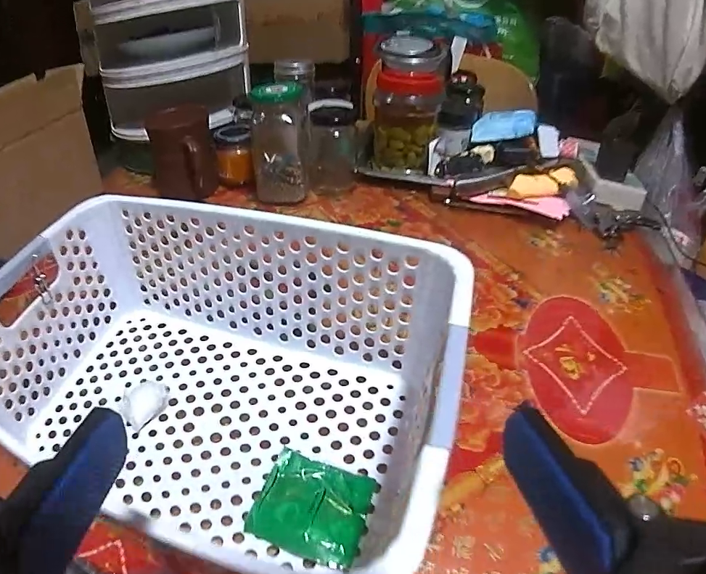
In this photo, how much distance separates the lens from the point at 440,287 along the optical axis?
26.9 cm

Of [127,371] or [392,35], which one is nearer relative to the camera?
[127,371]

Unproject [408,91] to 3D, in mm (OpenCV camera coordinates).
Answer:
(74, -248, 526)

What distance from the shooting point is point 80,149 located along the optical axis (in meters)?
0.506

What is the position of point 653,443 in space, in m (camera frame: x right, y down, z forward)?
(0.250, 0.128, 0.291)

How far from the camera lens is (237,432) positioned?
29.1cm

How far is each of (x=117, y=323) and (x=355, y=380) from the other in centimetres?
22.2

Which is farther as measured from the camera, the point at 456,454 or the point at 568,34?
the point at 568,34

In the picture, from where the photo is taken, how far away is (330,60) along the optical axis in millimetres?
921

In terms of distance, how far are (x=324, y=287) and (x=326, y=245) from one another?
0.035 meters

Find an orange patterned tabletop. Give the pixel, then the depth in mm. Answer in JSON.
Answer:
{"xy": [575, 378], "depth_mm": 345}

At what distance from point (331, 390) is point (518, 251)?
0.938ft

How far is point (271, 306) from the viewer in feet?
1.104

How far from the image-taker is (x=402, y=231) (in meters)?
0.512

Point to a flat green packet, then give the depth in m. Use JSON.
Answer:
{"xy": [310, 509], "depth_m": 0.243}

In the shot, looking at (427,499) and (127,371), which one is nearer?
(427,499)

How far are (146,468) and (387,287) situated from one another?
0.205 m

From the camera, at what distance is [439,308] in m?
0.270

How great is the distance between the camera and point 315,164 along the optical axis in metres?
0.536
